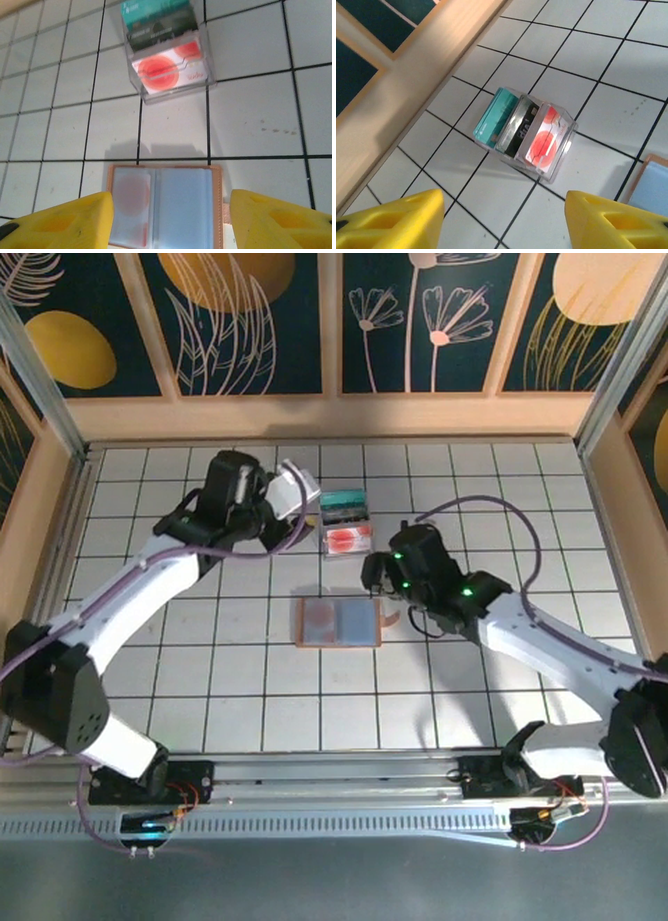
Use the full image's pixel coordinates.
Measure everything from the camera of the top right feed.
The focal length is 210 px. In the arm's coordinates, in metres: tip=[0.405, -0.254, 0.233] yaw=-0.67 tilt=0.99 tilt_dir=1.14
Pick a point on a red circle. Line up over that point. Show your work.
Red circle: at (543, 140)
Where the gripper would land: (558, 223)
Offset right in the picture ≈ -0.002 m
Offset up in the picture ≈ 0.104 m
Picture right, in the arm's axes = (cos(yaw), sin(yaw)) = (cos(-0.67), sin(-0.67)) = (0.784, -0.621)
Picture up, in the arm's axes = (-sin(yaw), cos(yaw)) = (0.621, 0.784)
Move = offset right × picture right + offset up × picture up = -0.002 × (0.784, -0.621) + 0.104 × (0.621, 0.784) = (0.063, 0.083) m
Target = tip + move = (0.405, -0.254) + (0.063, 0.083) = (0.468, -0.171) m
Length of the move = √(0.063² + 0.083²) = 0.104 m
Lined up before the move (within 0.02 m)? 0.104 ≥ 0.02, so no
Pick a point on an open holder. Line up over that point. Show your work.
Open holder: at (649, 181)
Where the gripper would land: (558, 223)
Offset right in the picture ≈ 0.120 m
Offset up in the picture ≈ 0.045 m
Picture right, in the arm's axes = (cos(yaw), sin(yaw)) = (cos(-0.67), sin(-0.67)) = (0.784, -0.621)
Picture up, in the arm's axes = (-sin(yaw), cos(yaw)) = (0.621, 0.784)
Move = offset right × picture right + offset up × picture up = 0.120 × (0.784, -0.621) + 0.045 × (0.621, 0.784) = (0.122, -0.039) m
Target = tip + move = (0.405, -0.254) + (0.122, -0.039) = (0.527, -0.293) m
Length of the move = √(0.122² + (-0.039)²) = 0.128 m
Lined up before the move (within 0.02 m)? 0.128 ≥ 0.02, so no
